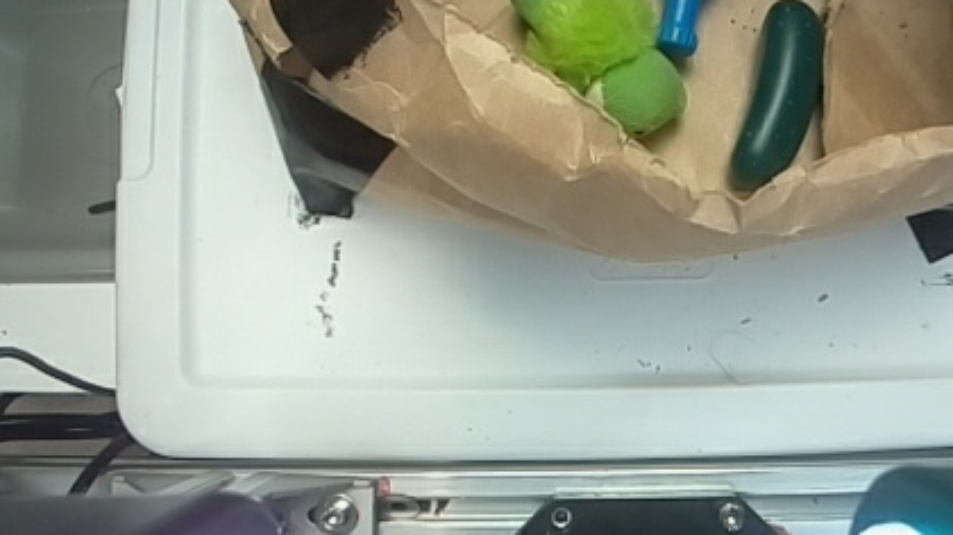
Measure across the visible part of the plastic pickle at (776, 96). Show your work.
Actual size ≈ 2.5 cm
Edge pixels: (753, 91), (819, 107)
Size in pixels = √((819 − 753)² + (107 − 91)²) = 68 px
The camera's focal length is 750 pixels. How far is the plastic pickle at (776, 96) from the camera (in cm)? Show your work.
Distance from the camera = focal length × actual size / size in pixels = 750 × 2.5 / 68 = 27.6 cm
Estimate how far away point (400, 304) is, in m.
0.278
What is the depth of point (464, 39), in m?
0.158
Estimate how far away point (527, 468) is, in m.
0.274
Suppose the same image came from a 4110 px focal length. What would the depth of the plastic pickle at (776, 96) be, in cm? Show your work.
Distance from the camera = focal length × actual size / size in pixels = 4110 × 2.5 / 68 = 151.1 cm
